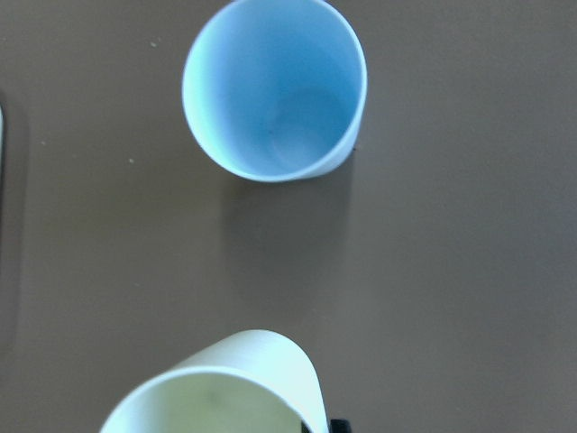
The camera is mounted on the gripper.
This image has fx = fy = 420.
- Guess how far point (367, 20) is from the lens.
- 9.4 inches
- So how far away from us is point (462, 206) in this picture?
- 8.9 inches
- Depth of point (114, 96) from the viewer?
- 10.9 inches
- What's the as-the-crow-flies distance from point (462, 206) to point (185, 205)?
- 6.5 inches
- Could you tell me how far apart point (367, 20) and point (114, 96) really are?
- 6.7 inches
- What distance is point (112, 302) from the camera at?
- 10.9 inches
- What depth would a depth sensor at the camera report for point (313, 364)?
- 9.6 inches
